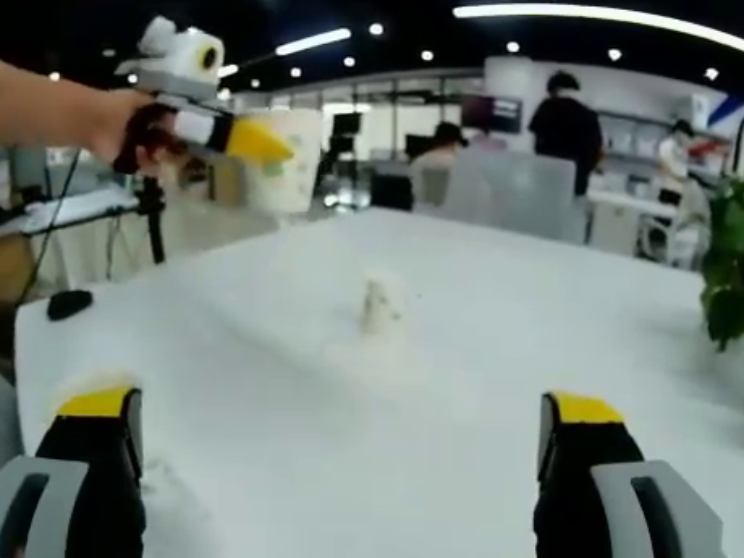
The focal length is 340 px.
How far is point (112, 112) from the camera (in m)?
0.251
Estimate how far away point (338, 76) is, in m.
5.619
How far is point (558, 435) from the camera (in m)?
0.068
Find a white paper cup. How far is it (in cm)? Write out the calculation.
Location: (279, 190)
Endpoints: (276, 214), (289, 110)
Size in pixels = sqrt((289 - 276)^2 + (214 - 110)^2) = 105 px
Physical size: about 8.3 cm
Distance = focal length * physical size / size in pixels = 340 * 8.3 / 105 = 26.9 cm
